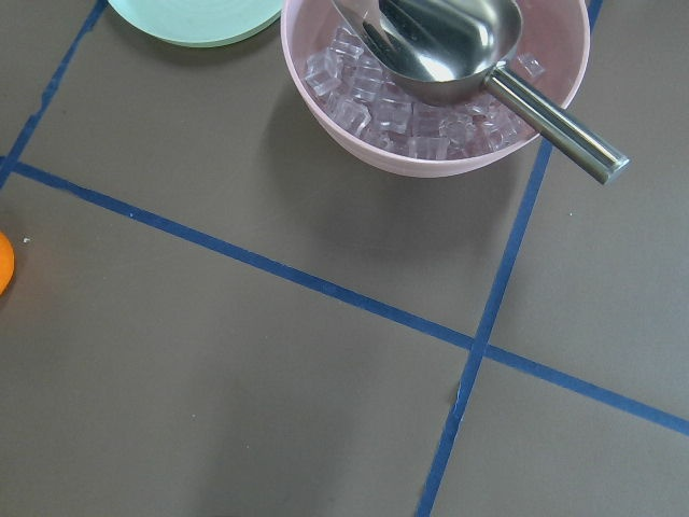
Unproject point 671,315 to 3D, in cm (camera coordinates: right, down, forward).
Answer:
(24.6, 4.4, 37.5)

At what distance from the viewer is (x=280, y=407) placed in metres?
0.362

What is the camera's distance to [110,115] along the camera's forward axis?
40.8 cm

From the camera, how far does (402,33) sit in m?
0.312

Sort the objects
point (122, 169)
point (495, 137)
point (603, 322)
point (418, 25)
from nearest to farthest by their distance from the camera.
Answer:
1. point (418, 25)
2. point (495, 137)
3. point (603, 322)
4. point (122, 169)

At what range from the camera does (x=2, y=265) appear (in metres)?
0.364

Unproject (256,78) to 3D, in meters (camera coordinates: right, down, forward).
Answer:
(-0.074, -0.149, 0.415)

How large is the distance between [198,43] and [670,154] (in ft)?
1.292

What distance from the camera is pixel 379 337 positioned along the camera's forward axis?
1.219 ft

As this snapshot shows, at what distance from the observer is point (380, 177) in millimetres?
397

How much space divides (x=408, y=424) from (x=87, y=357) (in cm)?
24.1

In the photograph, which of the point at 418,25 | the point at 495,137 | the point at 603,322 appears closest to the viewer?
the point at 418,25

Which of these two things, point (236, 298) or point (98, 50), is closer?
point (236, 298)

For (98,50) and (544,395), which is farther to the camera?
(98,50)

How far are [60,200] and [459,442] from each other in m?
0.356

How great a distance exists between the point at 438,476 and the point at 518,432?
6.6 centimetres

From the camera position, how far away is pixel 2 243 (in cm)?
36.8

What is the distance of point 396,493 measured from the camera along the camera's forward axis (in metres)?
0.350

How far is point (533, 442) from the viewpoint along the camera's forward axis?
0.357m

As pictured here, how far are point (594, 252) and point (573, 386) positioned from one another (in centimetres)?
10.3

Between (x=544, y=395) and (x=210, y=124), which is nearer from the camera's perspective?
(x=544, y=395)

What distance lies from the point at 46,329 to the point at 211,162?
177 millimetres

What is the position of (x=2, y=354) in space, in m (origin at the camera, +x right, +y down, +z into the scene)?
(-0.255, 0.073, 0.369)
